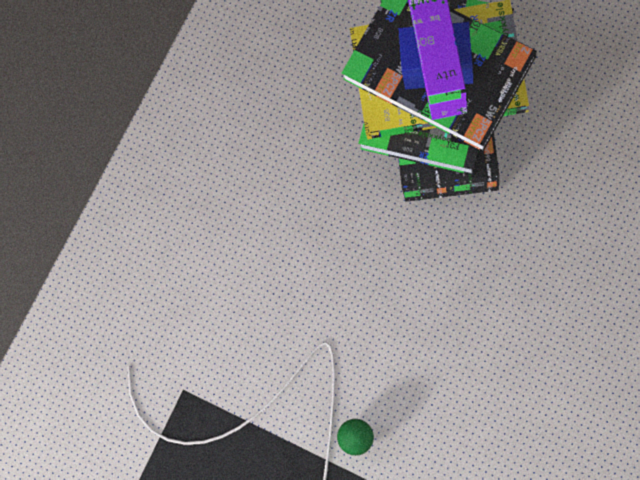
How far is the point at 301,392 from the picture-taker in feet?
5.307

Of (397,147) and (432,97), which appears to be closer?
(432,97)

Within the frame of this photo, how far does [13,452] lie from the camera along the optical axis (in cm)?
164.6

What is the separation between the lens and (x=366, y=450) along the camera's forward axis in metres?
1.569

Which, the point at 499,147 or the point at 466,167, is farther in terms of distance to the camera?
the point at 499,147

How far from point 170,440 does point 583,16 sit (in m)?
0.715

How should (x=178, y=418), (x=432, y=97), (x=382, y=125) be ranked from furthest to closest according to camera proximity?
1. (x=178, y=418)
2. (x=382, y=125)
3. (x=432, y=97)

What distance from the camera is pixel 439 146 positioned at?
1.542 meters

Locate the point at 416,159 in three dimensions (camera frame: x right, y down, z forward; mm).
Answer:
(111, -92, 1565)

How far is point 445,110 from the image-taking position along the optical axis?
4.585 feet

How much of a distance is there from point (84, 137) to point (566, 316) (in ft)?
4.449

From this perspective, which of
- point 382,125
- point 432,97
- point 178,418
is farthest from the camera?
point 178,418

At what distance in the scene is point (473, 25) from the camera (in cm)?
151.2

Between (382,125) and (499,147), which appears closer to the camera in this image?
(382,125)

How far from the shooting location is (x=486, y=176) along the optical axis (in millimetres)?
1557

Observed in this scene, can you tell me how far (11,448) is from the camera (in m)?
1.647

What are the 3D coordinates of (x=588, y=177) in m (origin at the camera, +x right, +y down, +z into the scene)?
(0.320, -0.074, 1.622)

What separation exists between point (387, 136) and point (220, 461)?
43.2cm

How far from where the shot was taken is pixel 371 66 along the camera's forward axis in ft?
4.978

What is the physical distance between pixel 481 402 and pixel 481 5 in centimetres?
45.7

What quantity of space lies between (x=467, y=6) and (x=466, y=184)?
205mm

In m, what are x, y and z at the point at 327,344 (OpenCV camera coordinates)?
(0.009, 0.124, 1.620)

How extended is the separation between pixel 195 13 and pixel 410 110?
35.7 centimetres
